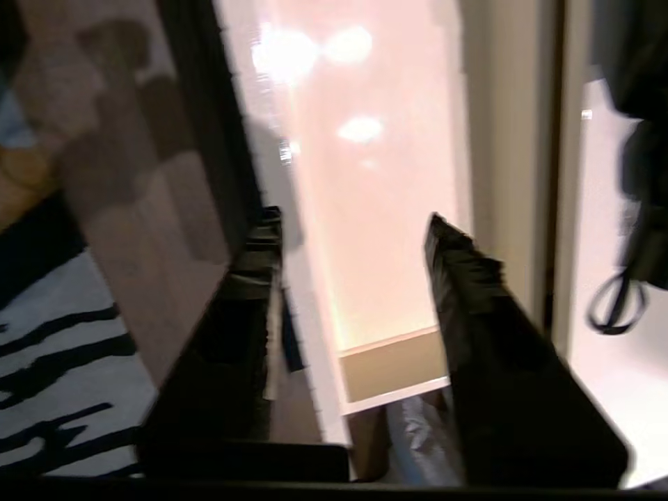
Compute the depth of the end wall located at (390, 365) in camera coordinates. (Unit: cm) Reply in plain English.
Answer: The end wall located at (390, 365) lies at roughly 45.1 cm from the camera.
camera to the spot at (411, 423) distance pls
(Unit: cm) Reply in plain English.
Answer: The spot at (411, 423) appears at a camera distance of 80.2 cm.
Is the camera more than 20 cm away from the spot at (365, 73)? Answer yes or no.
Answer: yes
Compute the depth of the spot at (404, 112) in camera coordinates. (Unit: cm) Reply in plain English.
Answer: From the look of it, the spot at (404, 112) is 37.3 cm from the camera.
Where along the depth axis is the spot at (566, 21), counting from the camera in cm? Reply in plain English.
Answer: Looking through the camera, the spot at (566, 21) is about 27.0 cm away.
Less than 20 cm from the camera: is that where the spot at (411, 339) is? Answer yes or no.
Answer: no
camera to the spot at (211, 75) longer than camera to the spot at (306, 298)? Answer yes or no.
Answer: yes
